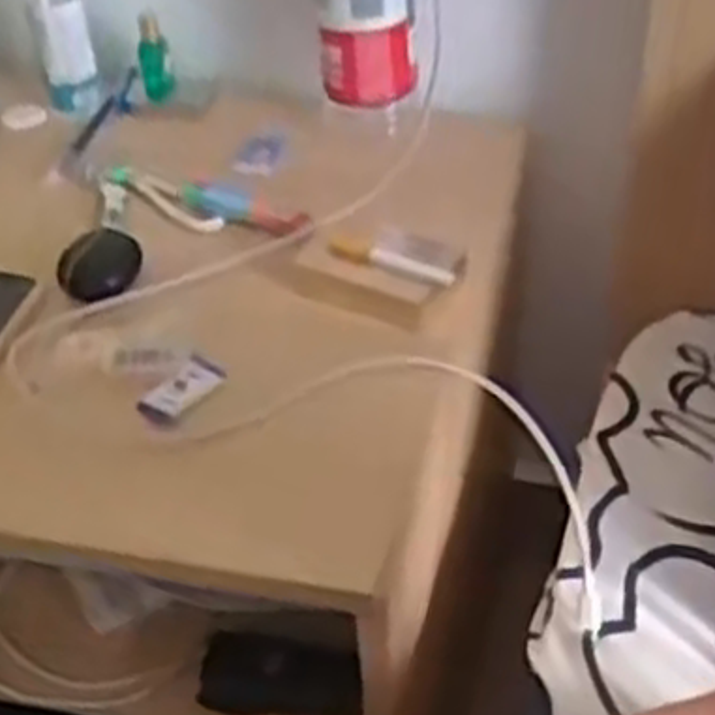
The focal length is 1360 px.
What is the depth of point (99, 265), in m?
0.811
